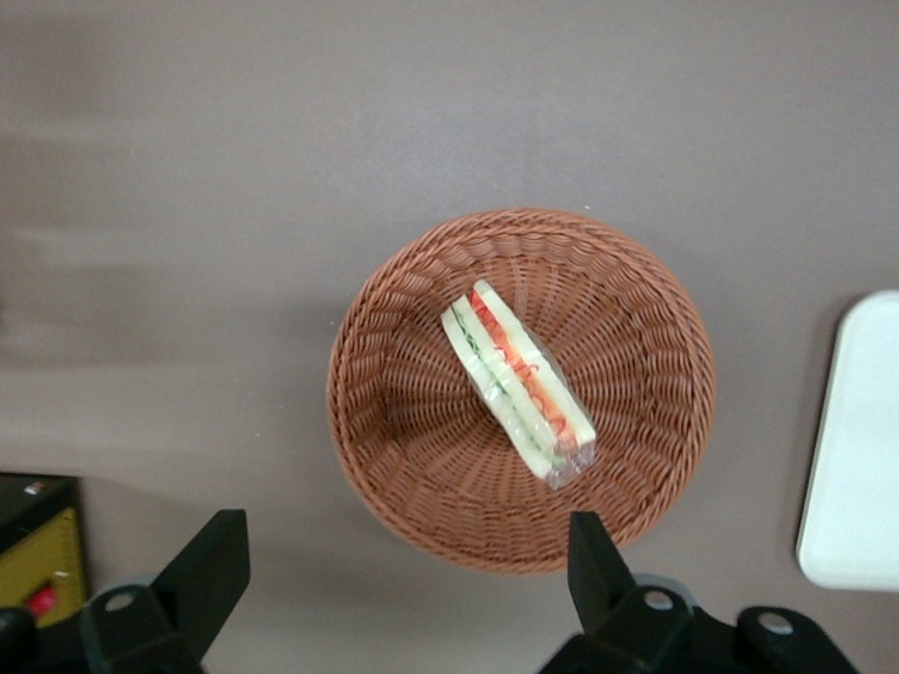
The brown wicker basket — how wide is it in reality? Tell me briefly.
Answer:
About 28.8 cm.
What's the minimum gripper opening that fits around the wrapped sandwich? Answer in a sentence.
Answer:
My estimate is 5.2 cm.
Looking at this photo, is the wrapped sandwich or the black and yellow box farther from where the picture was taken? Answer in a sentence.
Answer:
The farther one is the black and yellow box.
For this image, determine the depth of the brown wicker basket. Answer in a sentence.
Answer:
It's 46.6 cm away.
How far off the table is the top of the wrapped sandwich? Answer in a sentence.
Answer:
Its top is 13.2 cm up.
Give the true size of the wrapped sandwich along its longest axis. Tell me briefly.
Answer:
Roughly 15.3 cm.
